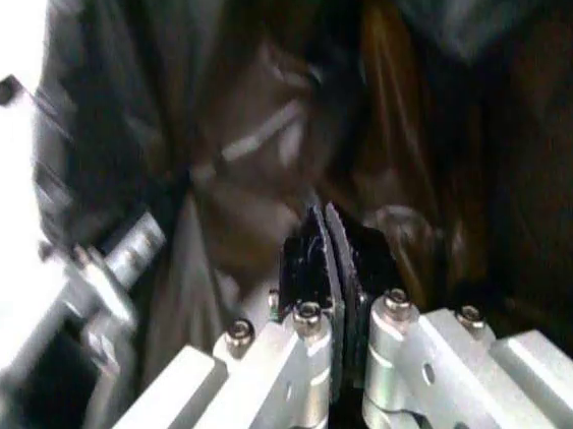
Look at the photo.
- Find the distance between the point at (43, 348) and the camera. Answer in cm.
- 12.5 centimeters
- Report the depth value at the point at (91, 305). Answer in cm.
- 14.2 centimeters
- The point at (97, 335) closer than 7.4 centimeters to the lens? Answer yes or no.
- no
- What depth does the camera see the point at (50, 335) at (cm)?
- 12.8 centimeters
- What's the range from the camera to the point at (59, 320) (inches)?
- 5.2 inches
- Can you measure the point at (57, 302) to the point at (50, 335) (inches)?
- 0.4 inches
